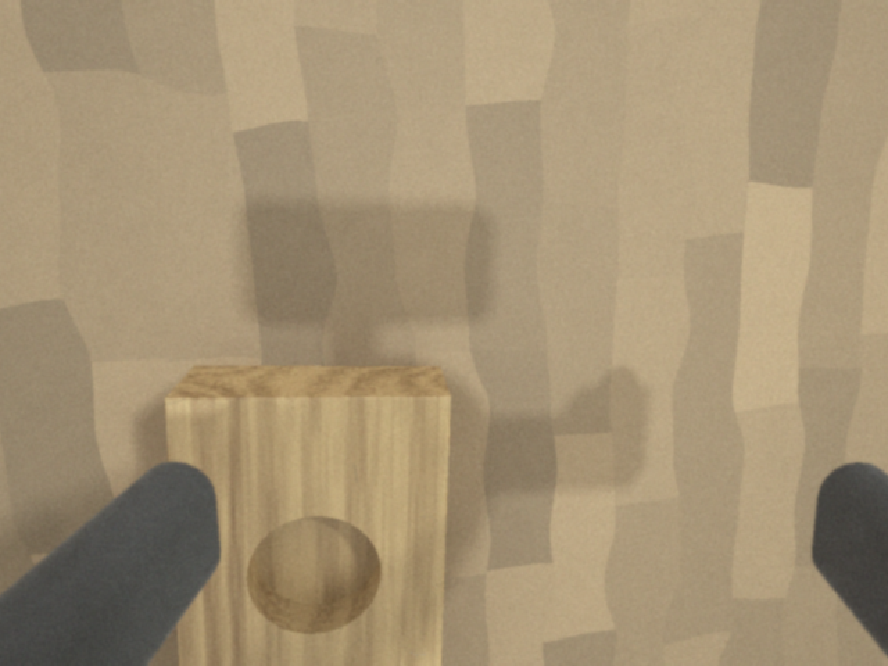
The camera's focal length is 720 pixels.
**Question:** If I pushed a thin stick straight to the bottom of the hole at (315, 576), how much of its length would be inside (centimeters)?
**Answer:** 1.5

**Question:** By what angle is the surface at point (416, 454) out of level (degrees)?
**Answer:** 0

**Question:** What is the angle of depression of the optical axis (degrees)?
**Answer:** 76

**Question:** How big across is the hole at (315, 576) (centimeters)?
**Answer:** 3.8

